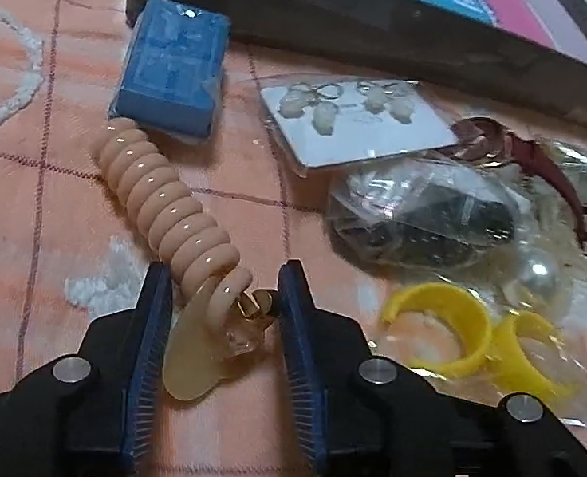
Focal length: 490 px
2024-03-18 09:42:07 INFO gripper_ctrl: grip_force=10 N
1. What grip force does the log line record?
The log line records a grip force of 10 N.
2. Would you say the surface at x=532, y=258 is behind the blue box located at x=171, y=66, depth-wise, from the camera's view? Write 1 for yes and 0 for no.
1
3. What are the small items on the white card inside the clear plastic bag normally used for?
Wearing as jewellery
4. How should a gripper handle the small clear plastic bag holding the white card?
Grip it gently by the edge so the items inside aren't crushed.
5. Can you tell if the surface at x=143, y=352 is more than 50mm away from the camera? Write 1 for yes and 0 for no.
1
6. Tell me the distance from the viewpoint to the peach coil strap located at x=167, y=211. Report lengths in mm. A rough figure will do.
I'd estimate 125mm.
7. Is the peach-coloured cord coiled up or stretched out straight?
Coiled up
